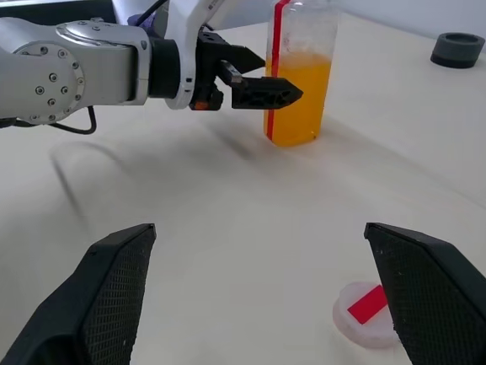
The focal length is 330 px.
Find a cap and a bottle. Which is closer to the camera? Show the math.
Cap: at (456, 50), depth ≈ 47.7 cm
Bottle: at (303, 25), depth ≈ 27.3 cm
Comparison: 27.3 < 47.7
Closer: bottle
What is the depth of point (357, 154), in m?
0.327
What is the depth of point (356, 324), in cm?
18.4
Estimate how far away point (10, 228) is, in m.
0.261
